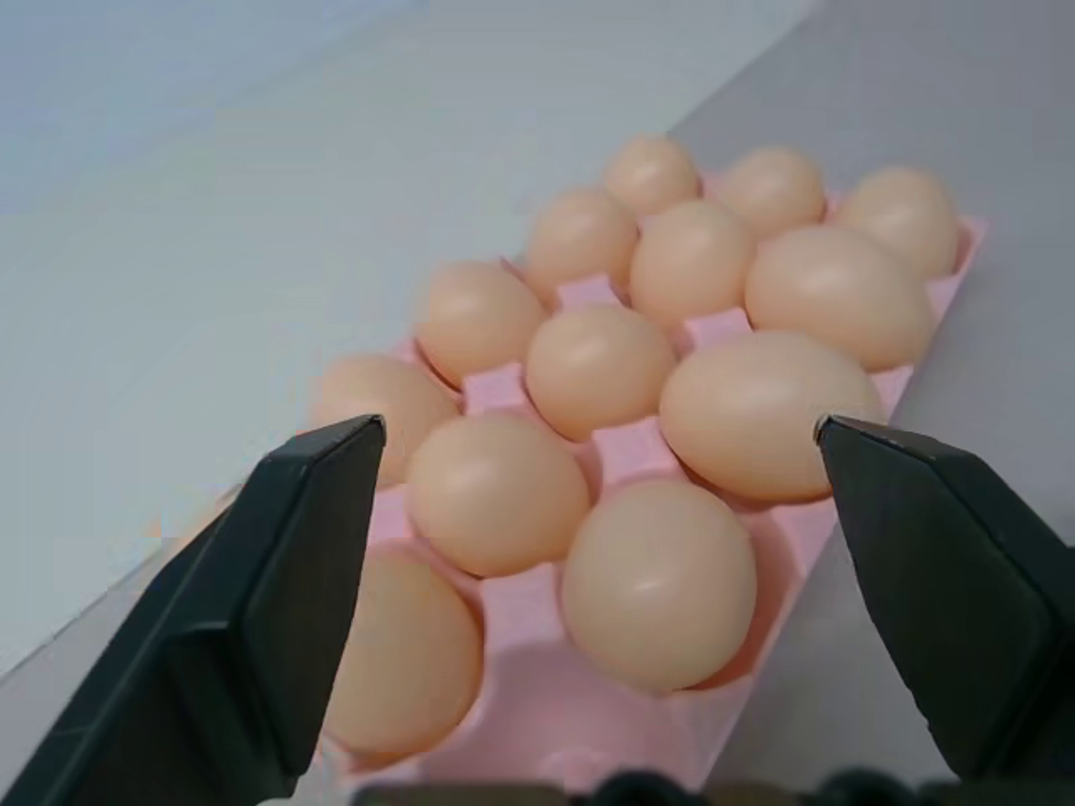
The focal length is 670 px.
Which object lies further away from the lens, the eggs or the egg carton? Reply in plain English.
I think the egg carton.
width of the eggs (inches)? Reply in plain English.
1.5 in, roughly.
